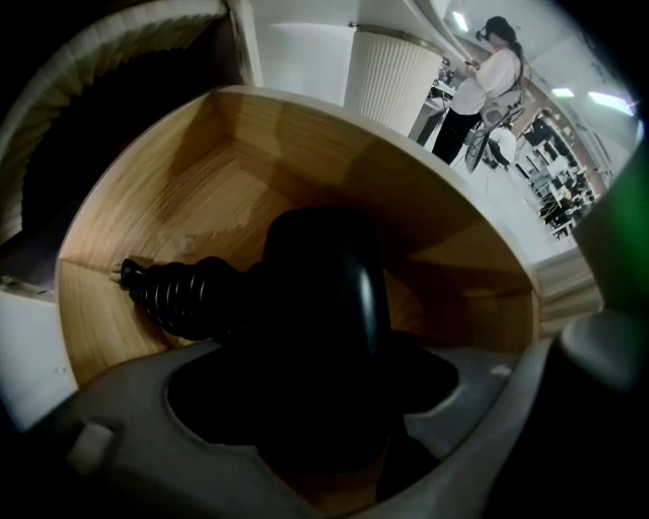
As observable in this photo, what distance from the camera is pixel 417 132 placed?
803 millimetres

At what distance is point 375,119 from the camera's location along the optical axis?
0.40m

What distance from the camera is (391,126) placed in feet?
1.36

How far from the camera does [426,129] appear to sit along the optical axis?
3.408 ft
